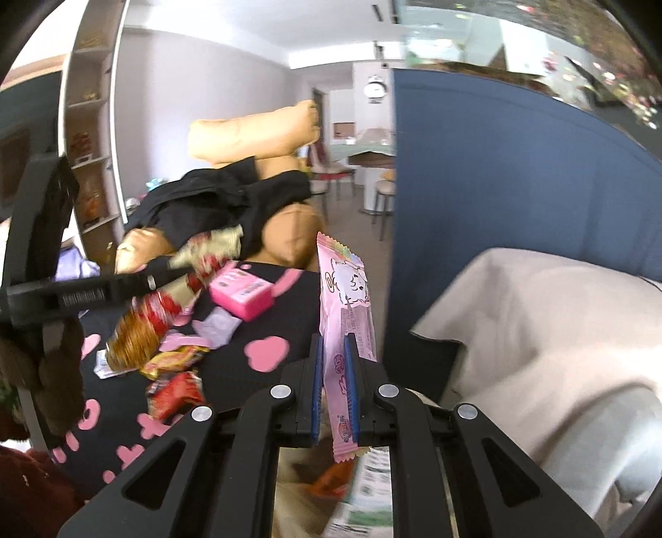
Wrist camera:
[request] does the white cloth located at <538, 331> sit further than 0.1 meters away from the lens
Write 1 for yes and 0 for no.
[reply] 1
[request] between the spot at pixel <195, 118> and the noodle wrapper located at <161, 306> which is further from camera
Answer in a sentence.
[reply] In this photo, of the spot at pixel <195, 118> and the noodle wrapper located at <161, 306>, the more distant one is the spot at pixel <195, 118>.
